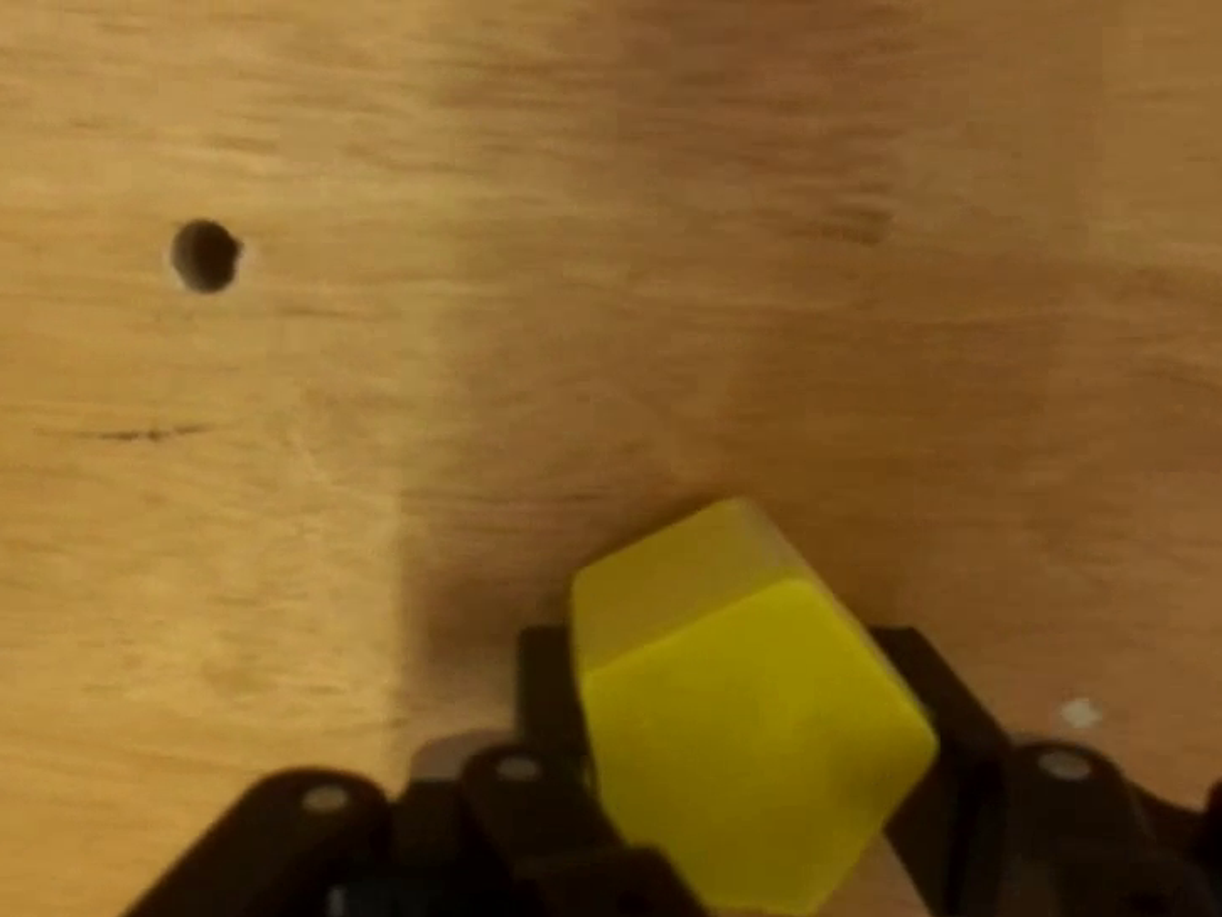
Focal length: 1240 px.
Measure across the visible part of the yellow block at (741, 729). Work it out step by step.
Physical size ~ 5.1 cm
Edge pixels: (594, 562), (857, 861)
Size in pixels = sqrt((857 - 594)**2 + (861 - 562)**2) = 398 px
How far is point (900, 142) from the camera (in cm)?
15.5
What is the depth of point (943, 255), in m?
0.158
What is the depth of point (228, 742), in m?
0.191
